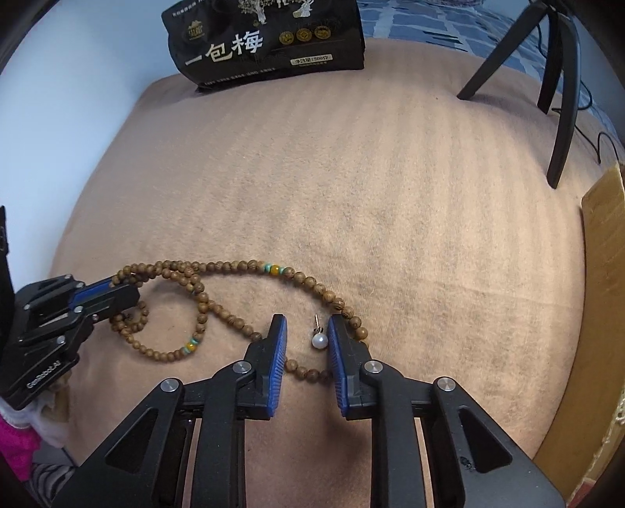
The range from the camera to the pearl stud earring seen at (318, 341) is 12 centimetres.
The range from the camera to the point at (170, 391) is 6 centimetres.
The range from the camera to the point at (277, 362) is 9 centimetres.
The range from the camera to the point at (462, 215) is 12 centimetres.
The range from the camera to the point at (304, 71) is 21 centimetres.
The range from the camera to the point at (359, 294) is 12 centimetres.
